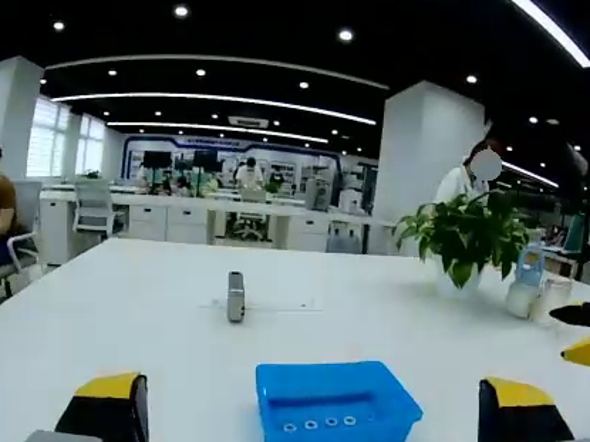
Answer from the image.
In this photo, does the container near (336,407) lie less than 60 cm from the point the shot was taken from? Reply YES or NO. YES
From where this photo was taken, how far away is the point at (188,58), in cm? around 317.5 cm
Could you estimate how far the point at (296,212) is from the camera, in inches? around 115.2 in
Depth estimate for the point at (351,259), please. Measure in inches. around 46.1 in
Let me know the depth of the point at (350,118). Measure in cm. around 485.8 cm
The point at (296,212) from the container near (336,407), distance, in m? around 2.624 m
